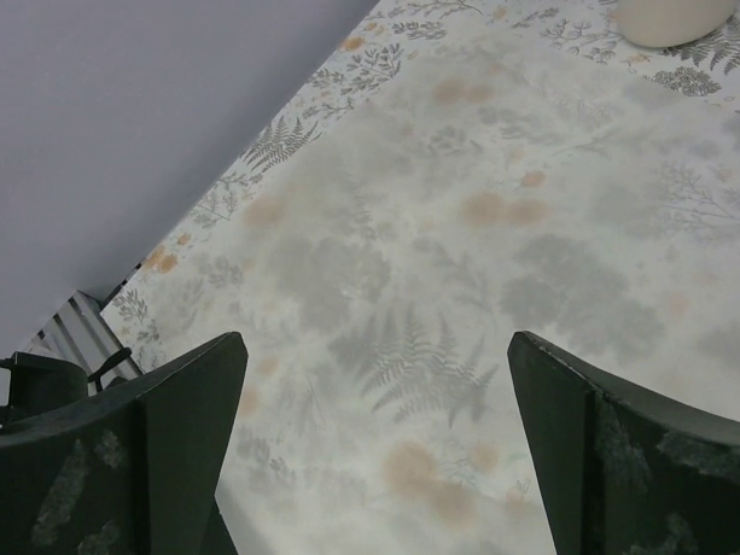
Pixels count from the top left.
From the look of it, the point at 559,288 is 15 inches from the camera.
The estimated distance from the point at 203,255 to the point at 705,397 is 21 inches.
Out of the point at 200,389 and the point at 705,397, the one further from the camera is the point at 705,397.
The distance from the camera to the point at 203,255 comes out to 23 inches.
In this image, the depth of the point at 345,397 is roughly 16 inches.
